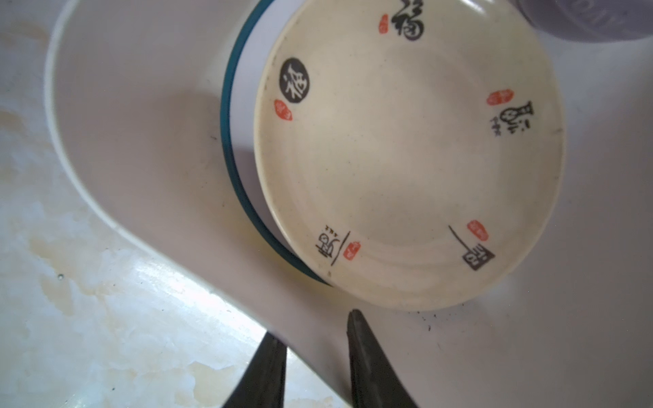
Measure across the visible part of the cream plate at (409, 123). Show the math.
Actual size ≈ 15.0 cm
Opposite edges: (255, 155), (563, 155)
Size in pixels = 563 - 255 = 308 px
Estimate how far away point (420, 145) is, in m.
0.128
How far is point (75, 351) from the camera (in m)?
0.149
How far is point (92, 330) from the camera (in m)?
0.150
